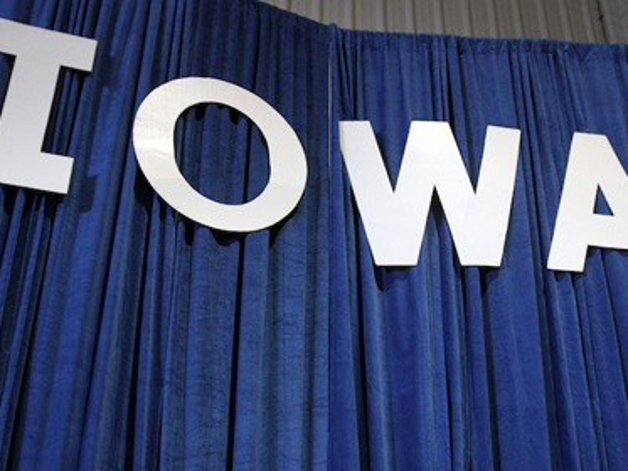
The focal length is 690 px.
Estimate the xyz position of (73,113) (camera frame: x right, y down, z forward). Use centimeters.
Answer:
(-66, -34, 189)

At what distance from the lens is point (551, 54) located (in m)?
2.57

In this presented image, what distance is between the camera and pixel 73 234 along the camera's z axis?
172cm

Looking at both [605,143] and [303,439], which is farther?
[605,143]

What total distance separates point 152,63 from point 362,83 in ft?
2.40

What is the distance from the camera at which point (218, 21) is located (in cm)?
219

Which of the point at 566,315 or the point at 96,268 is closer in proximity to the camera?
the point at 96,268

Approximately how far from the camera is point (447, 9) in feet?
9.53

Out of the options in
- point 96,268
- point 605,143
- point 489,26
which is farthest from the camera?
point 489,26

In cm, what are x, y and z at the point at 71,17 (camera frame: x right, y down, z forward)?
(-71, -64, 201)

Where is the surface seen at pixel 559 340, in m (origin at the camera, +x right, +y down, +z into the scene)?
(0.71, 0.31, 2.05)

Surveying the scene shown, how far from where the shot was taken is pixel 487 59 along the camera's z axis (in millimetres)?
2503

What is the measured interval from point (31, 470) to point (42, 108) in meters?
0.91

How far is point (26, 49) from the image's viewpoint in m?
1.86

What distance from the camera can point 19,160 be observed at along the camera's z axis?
5.61ft

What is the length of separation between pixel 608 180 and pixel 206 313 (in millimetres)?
1421

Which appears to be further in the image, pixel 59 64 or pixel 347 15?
pixel 347 15

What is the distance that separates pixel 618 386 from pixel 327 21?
1639mm

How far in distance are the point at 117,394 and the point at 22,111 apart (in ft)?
2.55

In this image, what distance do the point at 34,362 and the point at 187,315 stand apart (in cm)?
39

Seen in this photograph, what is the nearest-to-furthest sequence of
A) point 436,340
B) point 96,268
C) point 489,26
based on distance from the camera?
point 96,268 → point 436,340 → point 489,26

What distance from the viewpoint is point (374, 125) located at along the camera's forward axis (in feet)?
7.59

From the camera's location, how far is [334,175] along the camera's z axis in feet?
7.03
